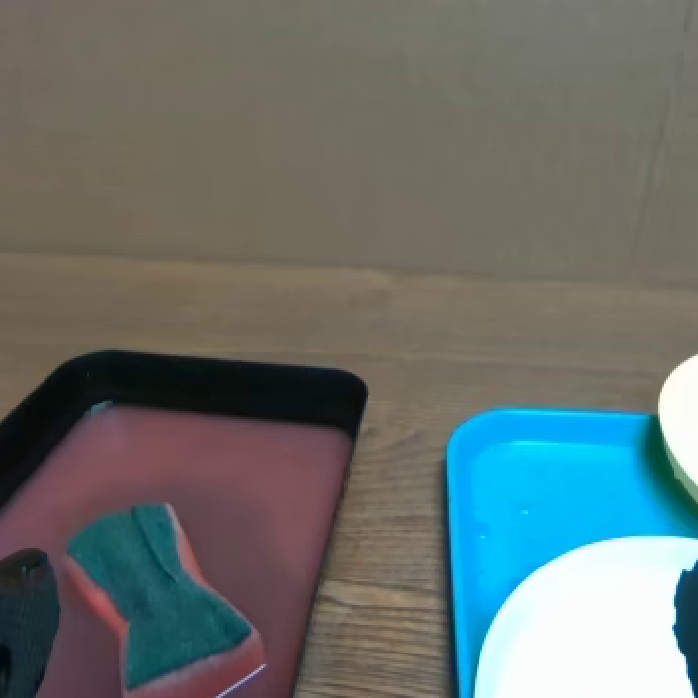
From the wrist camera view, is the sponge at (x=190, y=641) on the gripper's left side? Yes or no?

Yes.

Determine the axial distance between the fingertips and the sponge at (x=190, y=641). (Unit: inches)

About 3.8 in along the axis.

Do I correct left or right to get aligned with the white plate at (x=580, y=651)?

right

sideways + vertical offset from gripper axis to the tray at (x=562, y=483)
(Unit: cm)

The in-plane displacement from the gripper axis to the tray at (x=562, y=483) amounts to 10.6 cm to the right and 14.7 cm down.

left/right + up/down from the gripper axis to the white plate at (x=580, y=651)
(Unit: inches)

Move the gripper 3.4 in to the right and 5.9 in down.

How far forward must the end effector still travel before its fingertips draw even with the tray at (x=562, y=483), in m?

Approximately 0.219 m.

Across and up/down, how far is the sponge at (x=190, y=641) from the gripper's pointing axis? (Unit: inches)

To line the gripper up with the sponge at (x=190, y=641) in its own frame, it should move 2.6 in to the left and 5.0 in down.

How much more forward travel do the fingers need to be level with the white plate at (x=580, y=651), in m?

The white plate at (x=580, y=651) is 0.111 m ahead.

